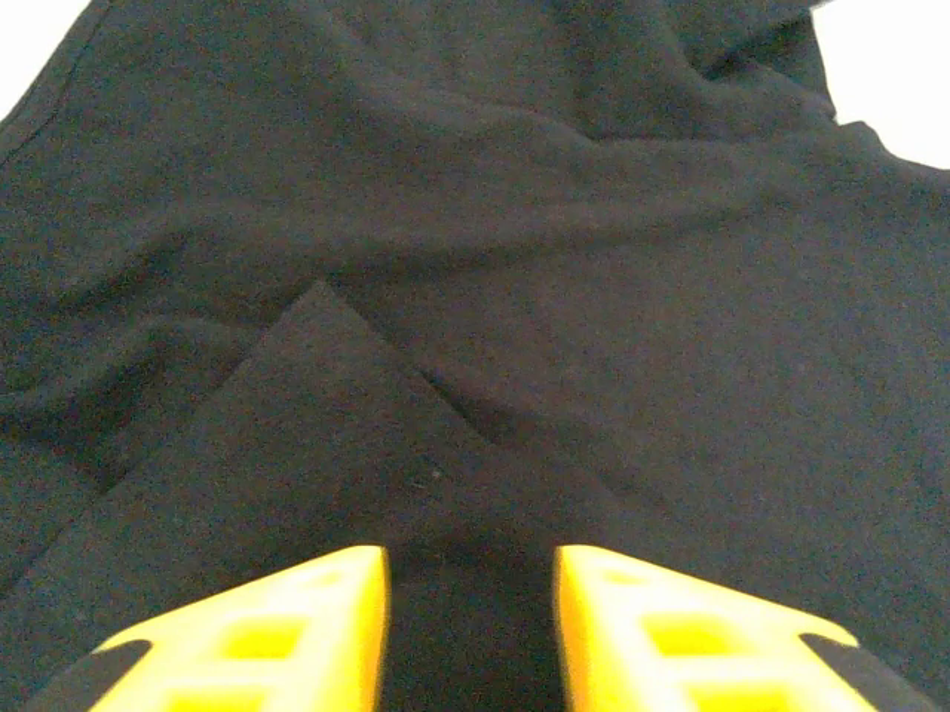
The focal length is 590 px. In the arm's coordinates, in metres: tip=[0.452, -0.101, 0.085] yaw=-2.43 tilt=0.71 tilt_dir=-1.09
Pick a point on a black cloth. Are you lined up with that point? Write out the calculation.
Black cloth: pixel (520, 223)
Where the gripper would land if it went straight down: (428, 549)
Error right in the image ≈ 0.027 m
Error up in the image ≈ 0.092 m
Image right, in the arm's axes = (cos(yaw), sin(yaw)) = (cos(-2.43), sin(-2.43)) = (-0.757, -0.653)
Image up, in the arm's axes = (-sin(yaw), cos(yaw)) = (0.653, -0.757)
Move = error right · image right + error up · image up = 0.027 · (-0.757, -0.653) + 0.092 · (0.653, -0.757) = (0.040, -0.087) m
New position = tip + move = (0.452, -0.101) + (0.040, -0.087) = (0.492, -0.188) m
Distance to move = √(0.040² + (-0.087)²) = 0.096 m
Lined up (within 0.02 m)? 0.096 ≥ 0.02, so no
